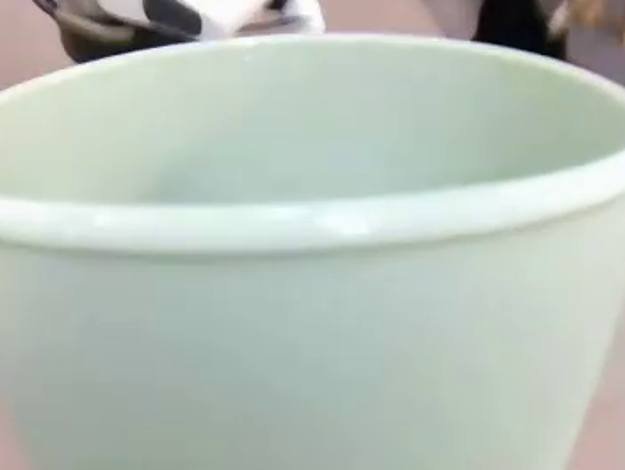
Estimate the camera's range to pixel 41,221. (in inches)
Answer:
1.9 in.
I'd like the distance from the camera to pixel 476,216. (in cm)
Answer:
4.8 cm.
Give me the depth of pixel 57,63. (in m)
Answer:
0.555 m.
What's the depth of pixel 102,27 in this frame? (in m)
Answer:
0.289 m.
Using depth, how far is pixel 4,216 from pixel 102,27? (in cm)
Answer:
26.9 cm.
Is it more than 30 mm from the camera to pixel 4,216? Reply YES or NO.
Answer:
YES.
